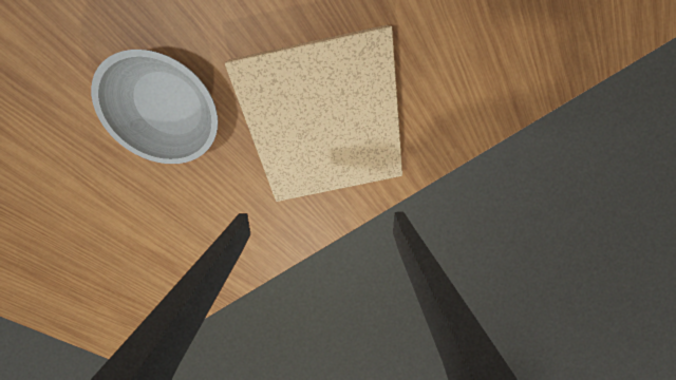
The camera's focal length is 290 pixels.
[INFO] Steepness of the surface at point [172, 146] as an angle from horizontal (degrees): 52
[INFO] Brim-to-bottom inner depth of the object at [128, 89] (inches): 0.9
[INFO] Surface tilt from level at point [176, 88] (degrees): 0
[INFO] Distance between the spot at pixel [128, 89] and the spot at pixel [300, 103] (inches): 5.7
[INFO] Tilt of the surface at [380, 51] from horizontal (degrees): 0
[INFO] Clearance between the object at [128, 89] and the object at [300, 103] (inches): 0.7
